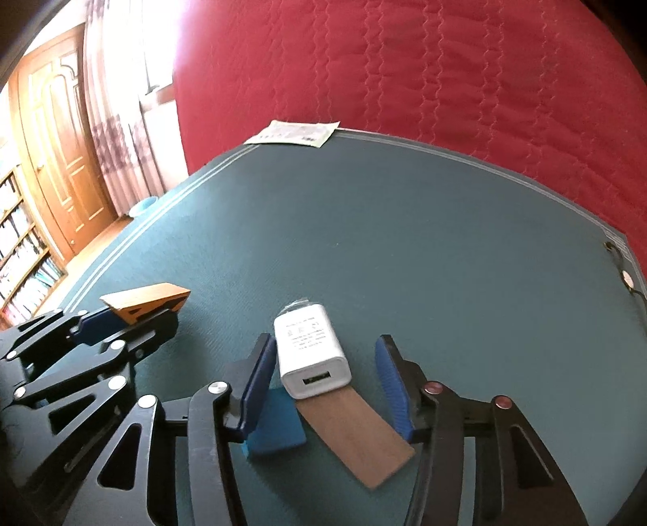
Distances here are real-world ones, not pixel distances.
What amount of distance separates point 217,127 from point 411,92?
1.612 feet

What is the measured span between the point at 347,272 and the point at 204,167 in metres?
0.30

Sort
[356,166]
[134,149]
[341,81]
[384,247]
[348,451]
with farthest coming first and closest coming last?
[134,149]
[341,81]
[356,166]
[384,247]
[348,451]

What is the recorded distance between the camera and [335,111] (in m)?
0.40

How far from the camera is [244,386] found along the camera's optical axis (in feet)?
0.25

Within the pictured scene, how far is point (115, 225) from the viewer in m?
1.74

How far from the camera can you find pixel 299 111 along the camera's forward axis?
42.8cm

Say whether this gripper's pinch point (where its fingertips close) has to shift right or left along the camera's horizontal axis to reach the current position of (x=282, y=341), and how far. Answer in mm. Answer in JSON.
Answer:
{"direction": "left", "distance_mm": 20}

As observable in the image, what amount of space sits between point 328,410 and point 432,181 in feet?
0.88

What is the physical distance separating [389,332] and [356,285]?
0.134ft

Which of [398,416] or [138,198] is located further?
[138,198]

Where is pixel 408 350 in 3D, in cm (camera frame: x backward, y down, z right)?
(-13.3, 4.4, 4.9)

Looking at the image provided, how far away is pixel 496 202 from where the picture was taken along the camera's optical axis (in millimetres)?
236

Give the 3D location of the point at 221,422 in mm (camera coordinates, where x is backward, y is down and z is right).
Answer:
(-62, 45, -31)

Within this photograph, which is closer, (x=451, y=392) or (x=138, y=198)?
(x=451, y=392)

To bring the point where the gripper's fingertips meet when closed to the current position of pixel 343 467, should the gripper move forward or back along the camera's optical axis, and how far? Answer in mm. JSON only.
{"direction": "back", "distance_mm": 37}

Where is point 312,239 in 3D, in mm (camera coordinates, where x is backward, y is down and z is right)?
(-199, -27, -9)

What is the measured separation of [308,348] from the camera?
0.10m

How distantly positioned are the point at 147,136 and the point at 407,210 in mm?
2045

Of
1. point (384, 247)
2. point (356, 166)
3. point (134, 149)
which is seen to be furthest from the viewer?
point (134, 149)

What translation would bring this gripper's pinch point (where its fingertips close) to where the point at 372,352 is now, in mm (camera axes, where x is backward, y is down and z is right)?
(-5, 8, 26)

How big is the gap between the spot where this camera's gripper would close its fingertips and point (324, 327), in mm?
19

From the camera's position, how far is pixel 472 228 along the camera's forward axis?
0.20 metres

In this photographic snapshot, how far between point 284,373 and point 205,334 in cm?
7.7

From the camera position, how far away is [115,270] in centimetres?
18.9

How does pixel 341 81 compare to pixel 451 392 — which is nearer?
pixel 451 392

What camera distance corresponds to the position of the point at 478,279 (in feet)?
0.54
